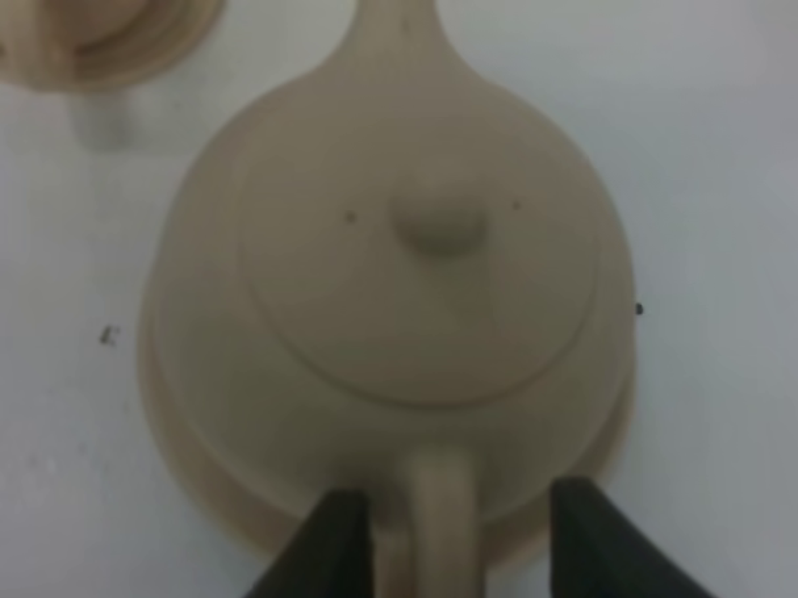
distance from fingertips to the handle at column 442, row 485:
0.9 centimeters
